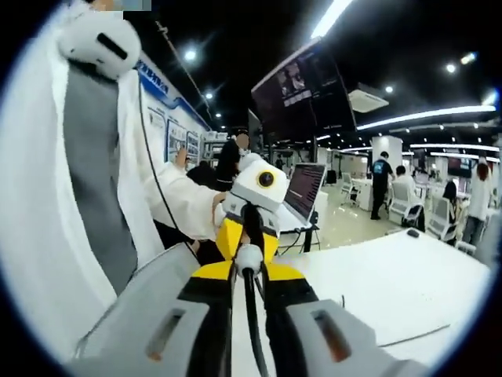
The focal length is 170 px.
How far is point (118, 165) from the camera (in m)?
0.210
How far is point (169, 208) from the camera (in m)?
0.332
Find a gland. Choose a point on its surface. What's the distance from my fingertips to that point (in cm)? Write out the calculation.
Where the fingertips would meet: pixel (256, 265), depth ≈ 12.5 cm
Gland: pixel (249, 258), depth ≈ 11.6 cm
Ahead = object depth − fingertip depth = 11.6 − 12.5 = -0.9 cm
Right of the fingertips ≈ -0.6 cm
Down from the fingertips ≈ -1.1 cm
Straight-line distance = √(ahead² + right² + down²) = √((-0.9)² + (-0.6)² + (-1.1)²) = 1.5 cm
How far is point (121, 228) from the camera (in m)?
0.187
